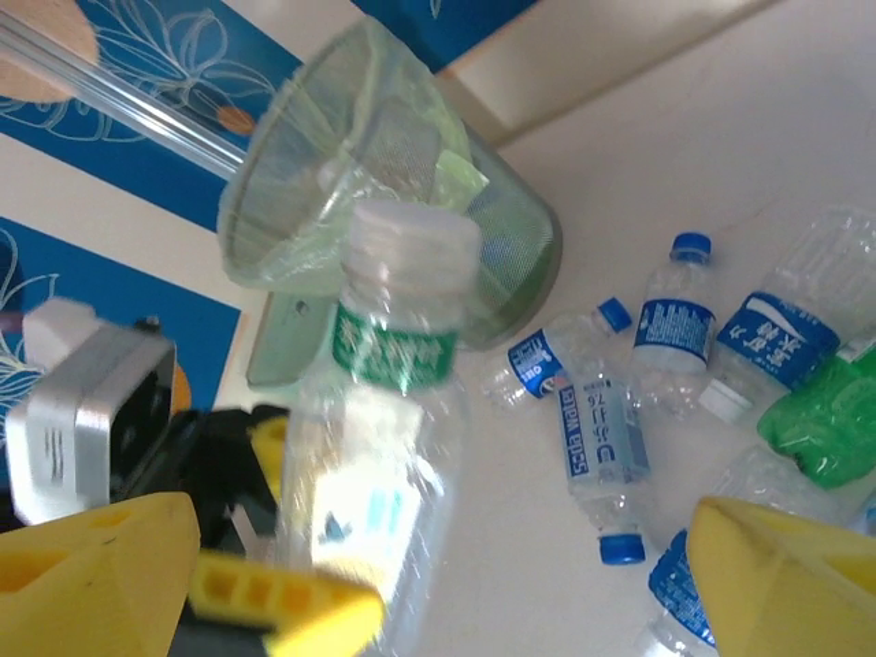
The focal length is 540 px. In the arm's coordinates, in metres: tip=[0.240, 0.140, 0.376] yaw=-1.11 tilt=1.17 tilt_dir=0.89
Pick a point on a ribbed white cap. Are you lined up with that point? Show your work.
Ribbed white cap: at (400, 240)
Going straight down, the gripper lands at: (871, 610)
Error right in the image: about -0.022 m
Error up in the image: about 0.078 m
Image right, in the arm's axes = (cos(yaw), sin(yaw)) = (cos(-1.11), sin(-1.11)) = (0.445, -0.896)
Image up, in the arm's axes = (-sin(yaw), cos(yaw)) = (0.896, 0.445)
Move = error right * image right + error up * image up = -0.022 * (0.445, -0.896) + 0.078 * (0.896, 0.445) = (0.060, 0.054) m
Goal = tip + move = (0.240, 0.140) + (0.060, 0.054) = (0.300, 0.194) m
Length of the move = sqrt(0.060^2 + 0.054^2) = 0.081 m
Lined up (within 0.02 m)? 0.081 >= 0.02, so no
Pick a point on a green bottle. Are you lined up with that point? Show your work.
Green bottle: at (823, 424)
Going straight down, the gripper lands at: (871, 610)
Error right in the image: about 0.017 m (as if seen from straight overhead; perspective puts the point's pixel left of the landing spot)
Error up in the image: about 0.095 m
Image right, in the arm's axes = (cos(yaw), sin(yaw)) = (cos(-1.11), sin(-1.11)) = (0.445, -0.896)
Image up, in the arm's axes = (-sin(yaw), cos(yaw)) = (0.896, 0.445)
Move = error right * image right + error up * image up = 0.017 * (0.445, -0.896) + 0.095 * (0.896, 0.445) = (0.093, 0.027) m
Goal = tip + move = (0.240, 0.140) + (0.093, 0.027) = (0.333, 0.167) m
Length of the move = sqrt(0.093^2 + 0.027^2) = 0.097 m
Lined up (within 0.02 m)? 0.097 >= 0.02, so no
